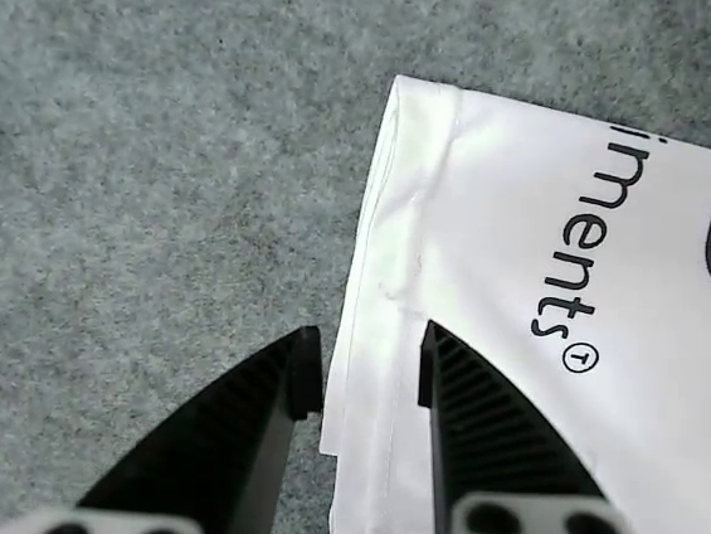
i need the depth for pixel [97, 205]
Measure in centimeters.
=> Pixel [97, 205] has a depth from the camera of 17.9 cm.
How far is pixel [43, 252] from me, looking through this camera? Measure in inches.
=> Along the camera's viewing axis, pixel [43, 252] is 7.2 in out.
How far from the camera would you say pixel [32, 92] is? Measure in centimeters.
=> The camera sees pixel [32, 92] at a depth of 16.8 cm.
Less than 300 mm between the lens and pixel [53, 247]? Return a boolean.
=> True
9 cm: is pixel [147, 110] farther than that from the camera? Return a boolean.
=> True
